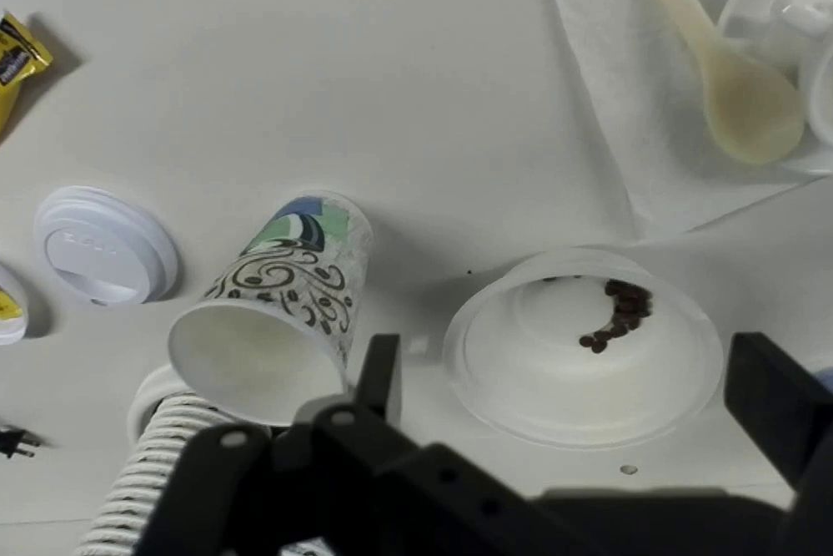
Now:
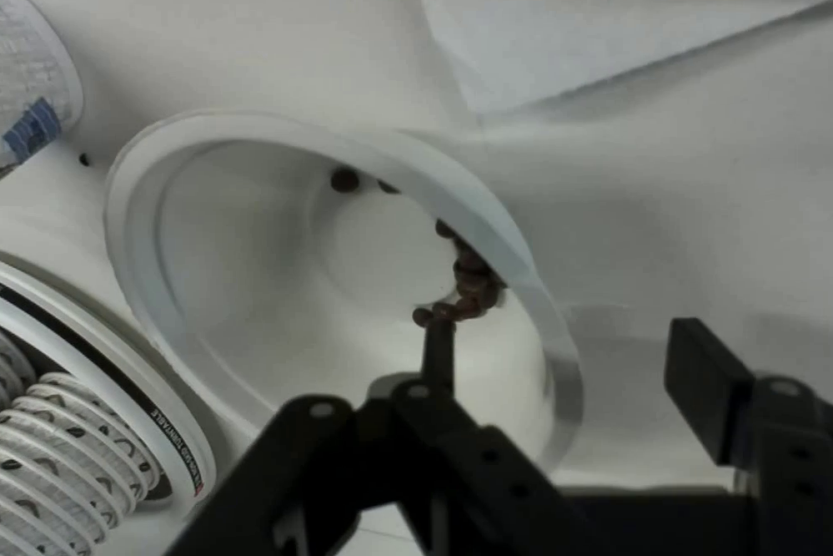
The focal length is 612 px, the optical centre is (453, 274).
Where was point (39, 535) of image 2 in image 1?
hidden
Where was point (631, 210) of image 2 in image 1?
[715, 268]
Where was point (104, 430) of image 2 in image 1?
hidden
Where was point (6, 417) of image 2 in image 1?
hidden
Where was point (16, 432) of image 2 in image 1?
hidden
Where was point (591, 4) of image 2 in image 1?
[705, 187]
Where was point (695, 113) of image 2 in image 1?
[748, 222]
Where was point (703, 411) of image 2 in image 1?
on the gripper
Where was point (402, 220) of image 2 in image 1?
[581, 290]
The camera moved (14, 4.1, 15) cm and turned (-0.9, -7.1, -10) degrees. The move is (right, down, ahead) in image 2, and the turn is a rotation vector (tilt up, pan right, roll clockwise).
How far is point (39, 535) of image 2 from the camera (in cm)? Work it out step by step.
In image 1: hidden, so can't triangulate
Depth ~ 29.1 cm
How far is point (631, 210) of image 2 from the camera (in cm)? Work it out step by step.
In image 1: (715, 268)
Lens distortion: small
Without the rotation = (715, 268) rotated by (0.9, 7.1, 10) degrees = (807, 313)
Disparity in x = 807 - 631 = 176 px
Pixels from centre = 807 - 453 = 354 px
Depth = (focal length * move right - pixels from centre * move ahead) / disparity = (612 * 14 - 354 * 15) / 176 = (8568 - 5310) / 176 = 3258 / 176 = 18.5 cm
